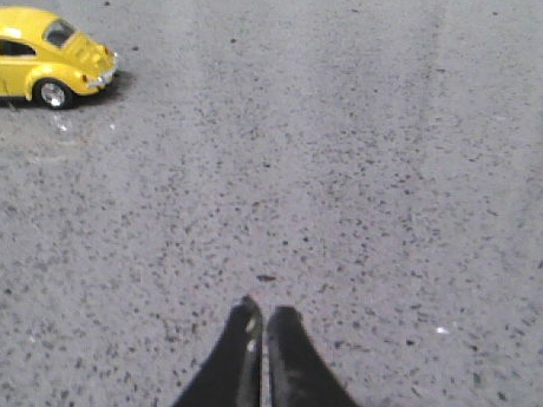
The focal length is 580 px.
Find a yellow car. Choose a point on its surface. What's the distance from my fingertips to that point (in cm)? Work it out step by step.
Where the fingertips would meet: pixel (267, 344), depth ≈ 11.7 cm
Yellow car: pixel (8, 52), depth ≈ 28.6 cm
Forward = object depth − fingertip depth = 28.6 − 11.7 = 16.9 cm
Right of the fingertips ≈ -12.6 cm
Down from the fingertips ≈ -9.8 cm
Straight-line distance = √(forward² + right² + down²) = √(16.9² + (-12.6)² + (-9.8)²) = 23.2 cm
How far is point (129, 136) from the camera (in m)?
0.272
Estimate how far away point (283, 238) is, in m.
0.207
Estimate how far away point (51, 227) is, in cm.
21.8
